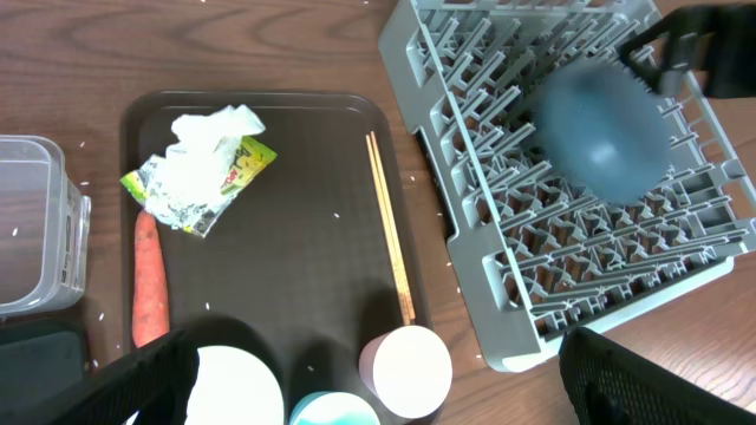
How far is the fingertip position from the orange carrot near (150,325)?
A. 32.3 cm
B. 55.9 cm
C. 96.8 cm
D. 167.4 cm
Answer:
A
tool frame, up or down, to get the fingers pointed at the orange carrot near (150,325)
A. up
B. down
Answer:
B
